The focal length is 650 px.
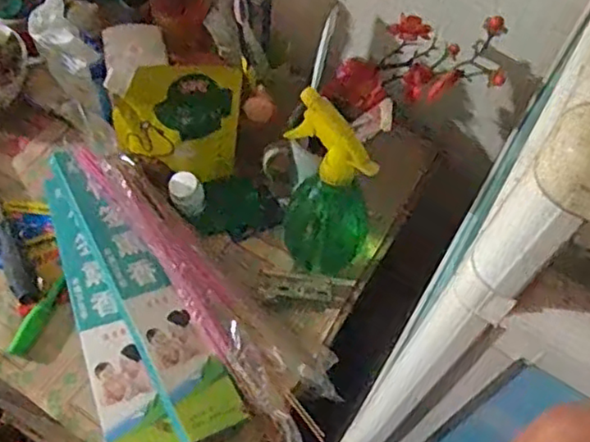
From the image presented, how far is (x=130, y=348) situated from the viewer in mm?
619

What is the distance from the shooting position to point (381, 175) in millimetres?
716

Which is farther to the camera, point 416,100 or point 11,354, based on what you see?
point 416,100

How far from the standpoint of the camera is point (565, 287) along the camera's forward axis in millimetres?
272

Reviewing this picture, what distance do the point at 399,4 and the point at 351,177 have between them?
0.758 feet

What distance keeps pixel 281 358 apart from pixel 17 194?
1.143ft

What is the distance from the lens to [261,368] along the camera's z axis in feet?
2.015

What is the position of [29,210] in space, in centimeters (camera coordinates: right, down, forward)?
(-29.1, -1.1, 69.7)

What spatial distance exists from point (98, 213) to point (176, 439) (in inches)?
9.72

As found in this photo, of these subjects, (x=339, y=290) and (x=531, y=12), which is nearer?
(x=531, y=12)

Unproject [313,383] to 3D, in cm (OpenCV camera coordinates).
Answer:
(1.7, 15.8, 63.0)

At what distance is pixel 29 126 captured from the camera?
2.435ft

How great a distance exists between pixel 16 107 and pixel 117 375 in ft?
1.164

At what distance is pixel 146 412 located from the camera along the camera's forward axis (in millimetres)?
588

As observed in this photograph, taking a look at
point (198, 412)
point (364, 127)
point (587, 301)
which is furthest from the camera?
point (364, 127)

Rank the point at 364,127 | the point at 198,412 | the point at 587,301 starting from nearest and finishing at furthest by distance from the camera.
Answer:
the point at 587,301 < the point at 198,412 < the point at 364,127

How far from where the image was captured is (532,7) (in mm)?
624

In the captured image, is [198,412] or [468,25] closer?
[198,412]

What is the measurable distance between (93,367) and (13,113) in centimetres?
33.4

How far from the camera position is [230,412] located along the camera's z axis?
593 mm

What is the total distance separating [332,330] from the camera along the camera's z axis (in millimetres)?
670

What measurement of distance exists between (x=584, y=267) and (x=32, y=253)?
55.9cm

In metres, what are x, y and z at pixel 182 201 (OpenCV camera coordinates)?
(-0.120, -0.021, 0.681)
